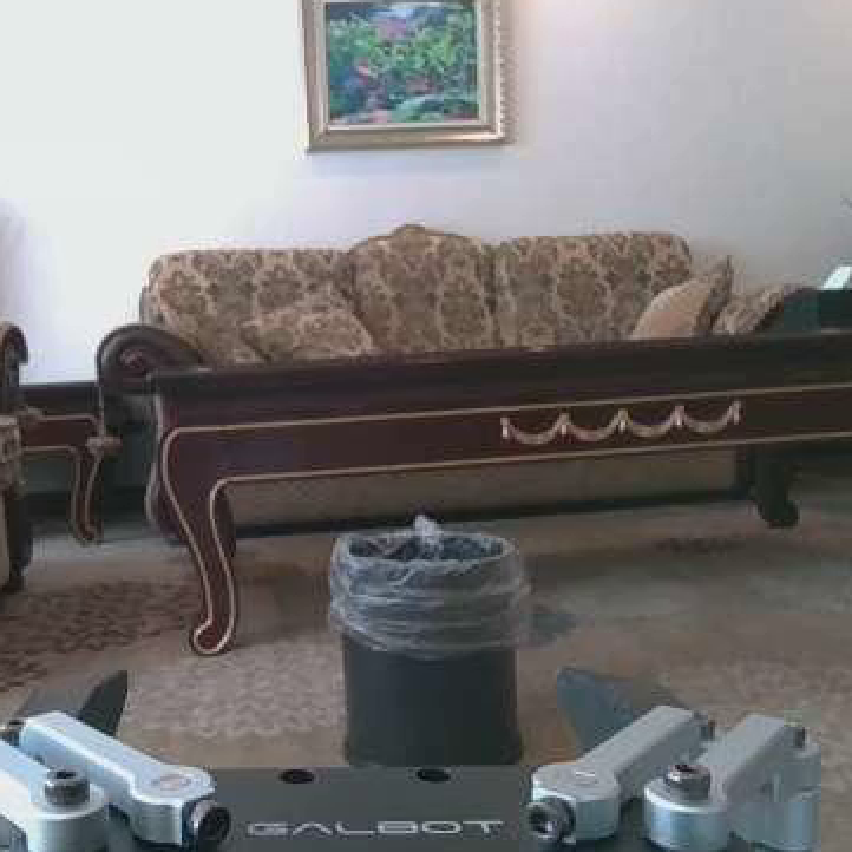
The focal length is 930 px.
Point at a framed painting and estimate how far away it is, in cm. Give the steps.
Position in the image: (402, 62)
Opposite edges: (305, 64), (503, 57)
Size in the image = sqrt((503 - 305)^2 + (64 - 57)^2) = 198 px
True size: about 77.8 cm
Distance = focal length * true size / size in the image = 930 * 77.8 / 198 = 365.4 cm
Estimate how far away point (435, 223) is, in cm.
366.9
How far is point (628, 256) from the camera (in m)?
3.422
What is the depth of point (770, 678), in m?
1.353
